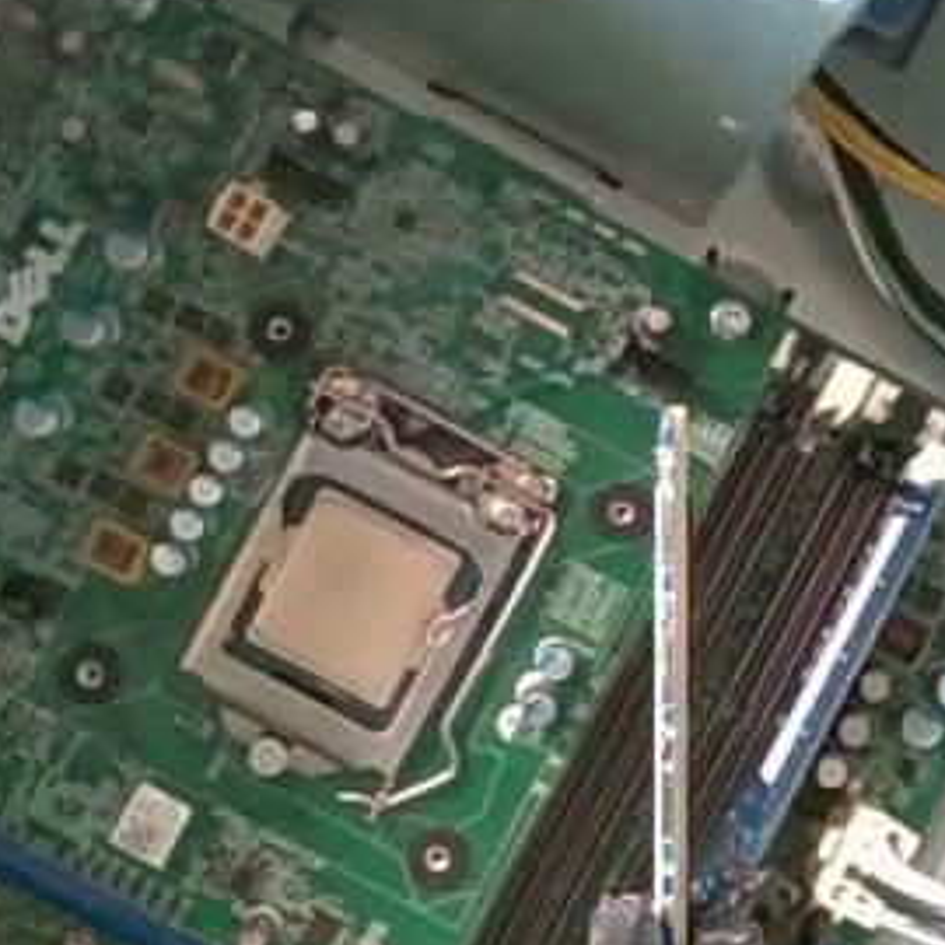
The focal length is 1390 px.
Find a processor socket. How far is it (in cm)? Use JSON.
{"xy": [390, 554], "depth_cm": 26.3}
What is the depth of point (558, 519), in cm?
27.1
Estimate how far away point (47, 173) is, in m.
0.269
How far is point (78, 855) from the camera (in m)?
0.263
